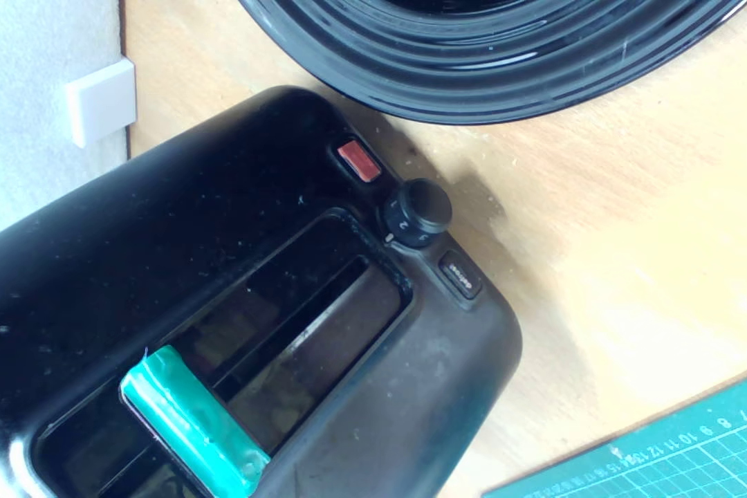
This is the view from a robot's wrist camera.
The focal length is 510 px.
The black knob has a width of 3.8 cm.
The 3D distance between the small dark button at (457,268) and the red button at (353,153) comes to 8.7 cm.
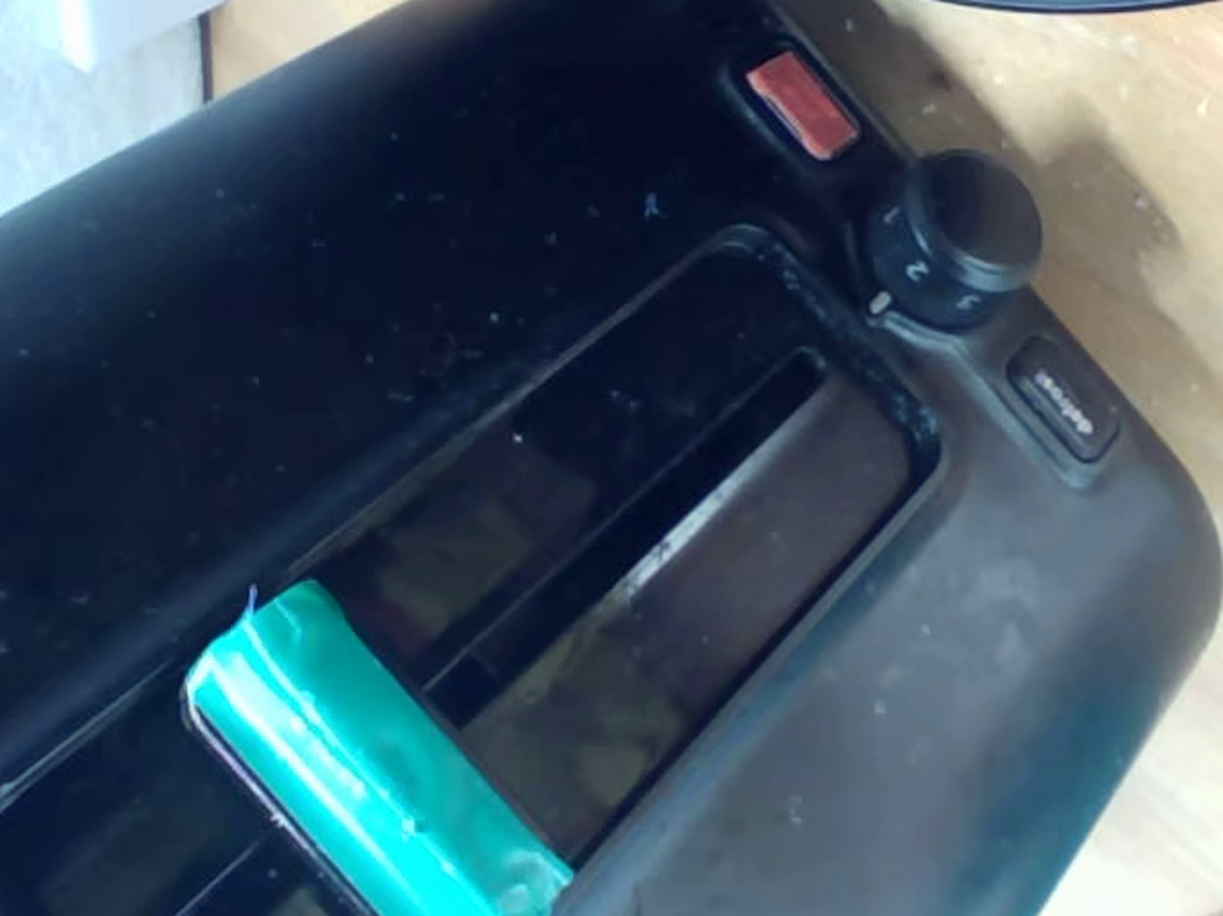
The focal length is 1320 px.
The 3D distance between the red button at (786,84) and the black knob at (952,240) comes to 5.3 cm.
